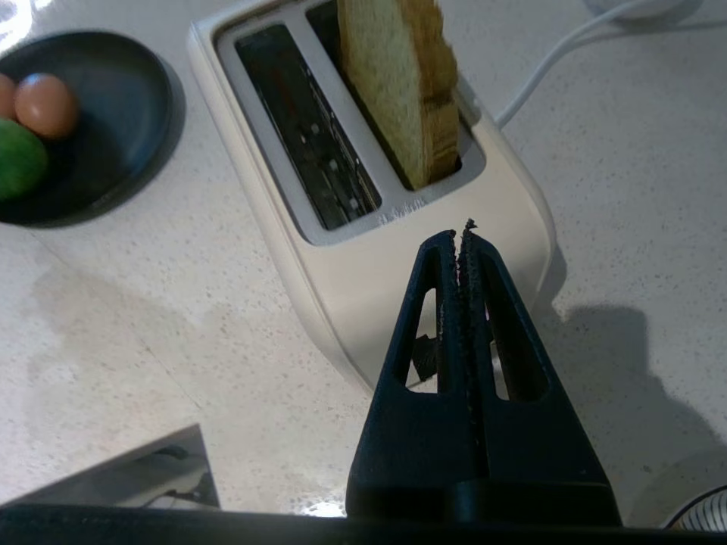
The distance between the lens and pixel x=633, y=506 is 30 cm.
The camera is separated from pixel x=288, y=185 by 23 cm.
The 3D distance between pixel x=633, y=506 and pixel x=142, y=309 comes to 38 cm.
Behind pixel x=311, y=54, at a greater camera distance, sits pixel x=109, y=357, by 13 cm.
